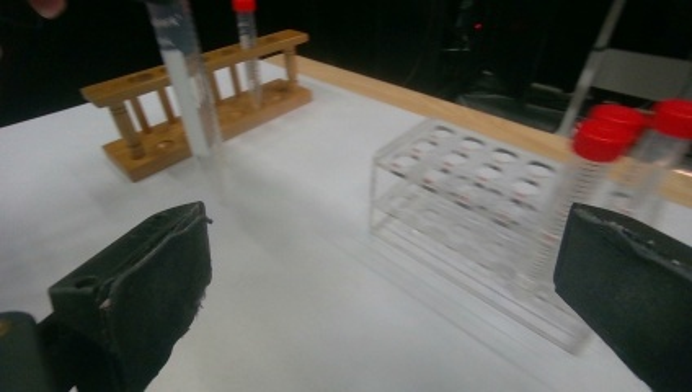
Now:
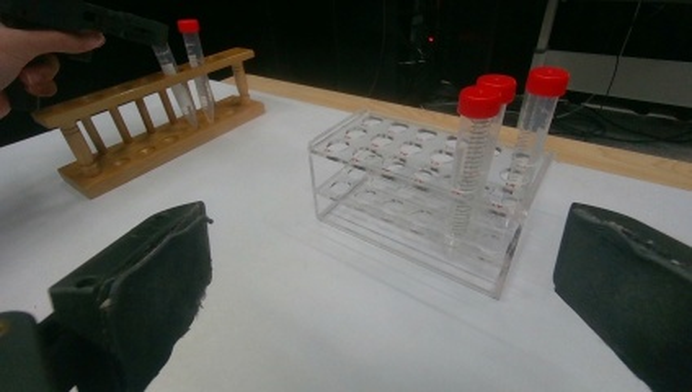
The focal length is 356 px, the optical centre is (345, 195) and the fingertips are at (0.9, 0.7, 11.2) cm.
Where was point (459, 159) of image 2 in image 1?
[554, 197]
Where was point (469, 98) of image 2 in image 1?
[590, 137]
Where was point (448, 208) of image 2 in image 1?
[524, 243]
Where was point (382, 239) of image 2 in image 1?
[442, 265]
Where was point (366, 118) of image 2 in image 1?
[435, 128]
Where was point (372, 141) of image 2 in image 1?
[445, 158]
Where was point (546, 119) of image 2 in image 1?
[662, 159]
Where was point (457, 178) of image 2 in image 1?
[546, 217]
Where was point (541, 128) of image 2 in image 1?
[653, 168]
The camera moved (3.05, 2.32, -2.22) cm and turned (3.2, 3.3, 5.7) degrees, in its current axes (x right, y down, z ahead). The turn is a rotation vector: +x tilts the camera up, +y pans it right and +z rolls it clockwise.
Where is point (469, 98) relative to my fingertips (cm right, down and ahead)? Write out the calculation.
Same point in image 1: (590, 137)
Lens distortion: small
Without the rotation = (590, 137) rotated by (-3.2, -3.3, -5.7) degrees = (553, 137)
Disparity in x = 553 − 469 = 84 px
Pixels from centre = 553 − 345 = 208 px
Depth = (focal length × move right − pixels from centre × move ahead) / disparity = (356 × 3.05 − 208 × (-2.22)) / 84 = (1085.8 − (-461.76)) / 84 = 1547.56 / 84 = 18.4 cm
Right of the camera = (x − centre x) × depth / focal length = (469 − 345) × 18.4 / 356 = 6.4 cm
Down from the camera = (y − centre y) × depth / focal length = (98 − 195) × 18.4 / 356 = -5.0 cm
Offset = (right, down, depth) − fingertips = (6.4, -5.0, 18.4) − (0.9, 0.7, 11.2) = (5.5, -5.7, 7.2) cm
Would closing now pinch that exact spot? no
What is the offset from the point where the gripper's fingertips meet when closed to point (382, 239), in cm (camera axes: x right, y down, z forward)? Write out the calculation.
Same point in image 1: (442, 265)
Lens distortion: small
Without the rotation = (442, 265) rotated by (-3.2, -3.3, -5.7) degrees = (429, 276)
Disparity in x = 429 − 382 = 47 px
Pixels from centre = 429 − 345 = 84 px
Depth = (focal length × move right − pixels from centre × move ahead) / disparity = (356 × 3.05 − 84 × (-2.22)) / 47 = (1085.8 − (-186.48)) / 47 = 1272.28 / 47 = 27.1 cm
Right of the camera = (x − centre x) × depth / focal length = (382 − 345) × 27.1 / 356 = 2.8 cm
Down from the camera = (y − centre y) × depth / focal length = (239 − 195) × 27.1 / 356 = 3.3 cm
Offset = (right, down, depth) − fingertips = (2.8, 3.3, 27.1) − (0.9, 0.7, 11.2) = (1.9, 2.6, 15.9) cm
Would closing now pinch that exact spot? no
